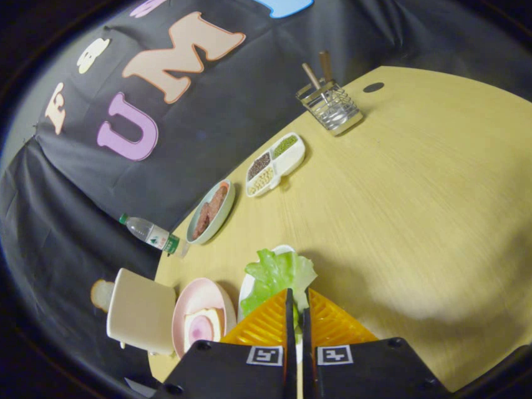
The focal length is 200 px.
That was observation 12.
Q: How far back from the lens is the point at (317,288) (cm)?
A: 19
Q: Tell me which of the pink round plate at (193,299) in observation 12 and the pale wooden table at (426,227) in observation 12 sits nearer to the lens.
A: pale wooden table
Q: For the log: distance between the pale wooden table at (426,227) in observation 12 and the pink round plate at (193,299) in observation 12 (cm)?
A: 40
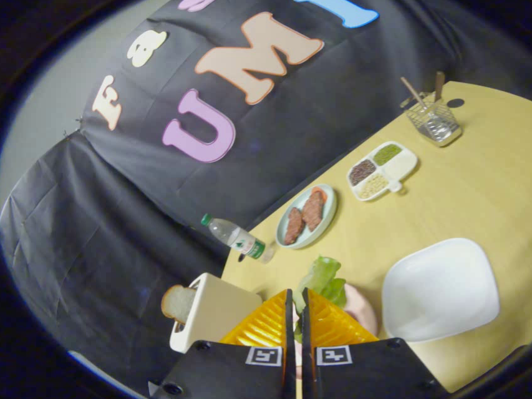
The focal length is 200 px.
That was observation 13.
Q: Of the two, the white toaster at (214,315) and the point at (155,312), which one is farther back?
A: point at (155,312)
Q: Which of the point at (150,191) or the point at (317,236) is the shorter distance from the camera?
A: point at (317,236)
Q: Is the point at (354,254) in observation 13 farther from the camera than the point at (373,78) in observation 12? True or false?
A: false
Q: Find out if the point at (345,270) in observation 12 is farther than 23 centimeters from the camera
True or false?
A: false
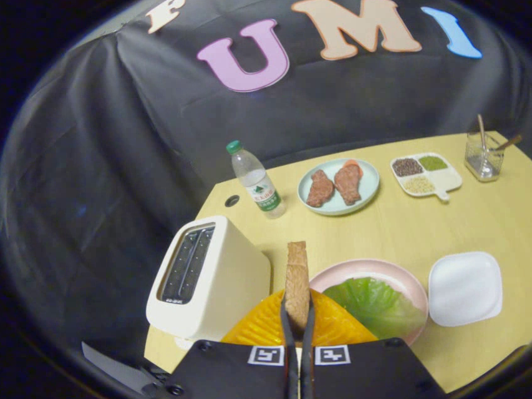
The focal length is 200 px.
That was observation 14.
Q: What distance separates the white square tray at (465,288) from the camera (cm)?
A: 17
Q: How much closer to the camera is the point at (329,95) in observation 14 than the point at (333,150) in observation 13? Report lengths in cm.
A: 11
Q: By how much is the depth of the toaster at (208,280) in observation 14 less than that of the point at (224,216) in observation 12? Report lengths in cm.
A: 23
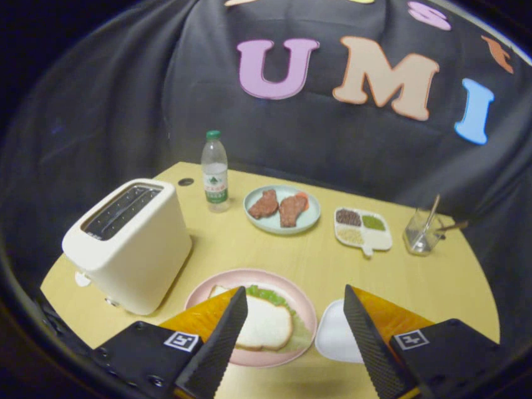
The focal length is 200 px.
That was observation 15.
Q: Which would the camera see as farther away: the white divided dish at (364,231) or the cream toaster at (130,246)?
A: white divided dish
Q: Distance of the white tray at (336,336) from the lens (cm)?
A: 24
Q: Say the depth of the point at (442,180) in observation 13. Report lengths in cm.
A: 25
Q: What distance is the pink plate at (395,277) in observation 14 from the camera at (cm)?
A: 25
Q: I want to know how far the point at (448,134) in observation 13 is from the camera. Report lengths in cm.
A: 26
